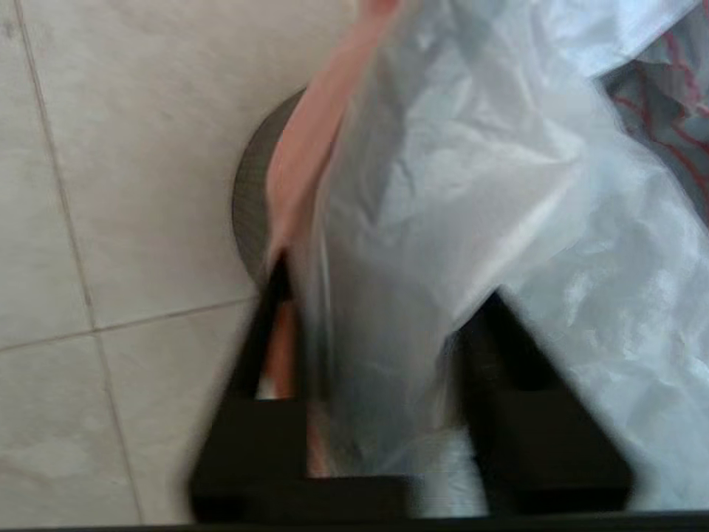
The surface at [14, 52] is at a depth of 28 cm.
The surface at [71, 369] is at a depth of 32 cm.
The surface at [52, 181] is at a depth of 30 cm.
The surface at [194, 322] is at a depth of 35 cm.
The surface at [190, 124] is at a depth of 32 cm.
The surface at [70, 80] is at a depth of 29 cm.
